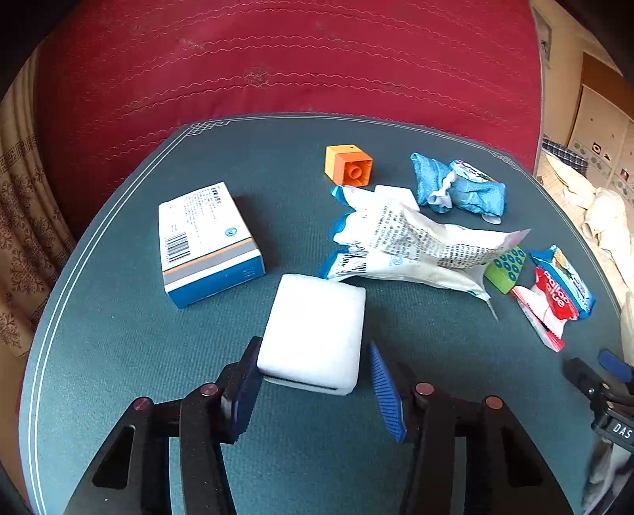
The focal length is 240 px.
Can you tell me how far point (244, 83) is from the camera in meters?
0.392

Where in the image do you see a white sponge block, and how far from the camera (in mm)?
[314,330], 106 mm

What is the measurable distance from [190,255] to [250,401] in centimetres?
10.1

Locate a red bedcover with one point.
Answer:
(277,59)

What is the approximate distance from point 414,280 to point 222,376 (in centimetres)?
12.3

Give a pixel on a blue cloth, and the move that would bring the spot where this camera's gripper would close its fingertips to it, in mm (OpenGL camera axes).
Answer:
[455, 184], offset (135, 129, -70)

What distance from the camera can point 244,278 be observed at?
0.151 m

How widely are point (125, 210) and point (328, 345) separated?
26.0 cm

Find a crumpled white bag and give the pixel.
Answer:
(408, 245)

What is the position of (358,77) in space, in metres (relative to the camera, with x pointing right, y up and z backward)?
(0.091, 0.461, -0.412)

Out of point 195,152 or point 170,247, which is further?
point 195,152

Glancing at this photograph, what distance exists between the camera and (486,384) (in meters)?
0.119

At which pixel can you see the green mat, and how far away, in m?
(118, 336), 0.122 m

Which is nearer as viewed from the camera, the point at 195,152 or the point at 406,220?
the point at 406,220

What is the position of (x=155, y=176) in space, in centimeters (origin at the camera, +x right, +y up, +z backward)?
(-21.0, 13.4, -24.4)

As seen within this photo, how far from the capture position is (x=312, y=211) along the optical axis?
0.204 meters

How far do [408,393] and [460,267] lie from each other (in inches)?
3.92

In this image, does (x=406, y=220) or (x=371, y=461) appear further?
(x=406, y=220)

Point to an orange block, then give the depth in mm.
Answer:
(348, 164), 212 mm

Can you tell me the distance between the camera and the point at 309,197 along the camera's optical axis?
8.49 inches

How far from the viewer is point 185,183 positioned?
9.05 inches

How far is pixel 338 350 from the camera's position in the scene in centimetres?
10.1

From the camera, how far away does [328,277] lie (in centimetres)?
15.1
